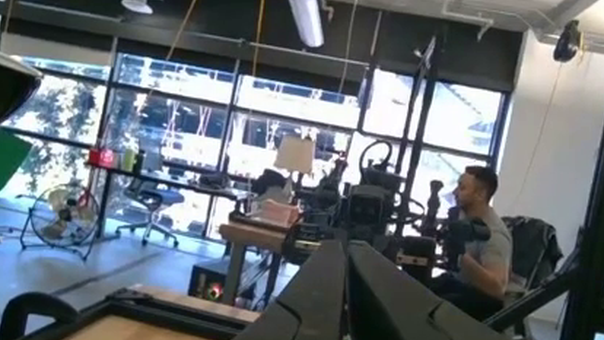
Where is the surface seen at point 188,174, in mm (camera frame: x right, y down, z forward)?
(-1147, 48, 4807)

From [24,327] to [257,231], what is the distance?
148.0 centimetres

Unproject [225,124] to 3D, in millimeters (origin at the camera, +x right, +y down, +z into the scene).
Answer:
(-781, -457, 4845)

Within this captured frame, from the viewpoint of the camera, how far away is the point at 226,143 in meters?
4.82

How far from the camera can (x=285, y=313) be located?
7.0 cm

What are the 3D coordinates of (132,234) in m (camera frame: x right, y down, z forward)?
(-1.797, 0.682, 4.979)

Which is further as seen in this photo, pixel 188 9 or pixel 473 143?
pixel 188 9

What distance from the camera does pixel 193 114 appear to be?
488.8 centimetres

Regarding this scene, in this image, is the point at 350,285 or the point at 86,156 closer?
the point at 350,285

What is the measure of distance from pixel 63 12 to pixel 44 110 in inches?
42.86

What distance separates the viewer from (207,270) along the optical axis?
9.105 ft

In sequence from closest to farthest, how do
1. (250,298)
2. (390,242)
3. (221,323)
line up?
1. (390,242)
2. (221,323)
3. (250,298)

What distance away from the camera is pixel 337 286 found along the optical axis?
0.08 m

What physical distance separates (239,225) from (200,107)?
2943mm

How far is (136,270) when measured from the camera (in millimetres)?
4030

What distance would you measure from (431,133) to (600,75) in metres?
1.57

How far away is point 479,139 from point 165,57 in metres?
3.31

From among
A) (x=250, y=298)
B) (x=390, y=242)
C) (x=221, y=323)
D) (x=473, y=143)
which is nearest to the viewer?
(x=390, y=242)

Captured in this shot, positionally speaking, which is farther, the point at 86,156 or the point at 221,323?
the point at 86,156

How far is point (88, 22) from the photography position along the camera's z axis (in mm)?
5106

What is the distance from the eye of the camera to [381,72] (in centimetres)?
478.2

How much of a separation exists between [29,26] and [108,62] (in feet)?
3.37

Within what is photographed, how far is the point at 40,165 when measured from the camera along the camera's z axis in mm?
4917
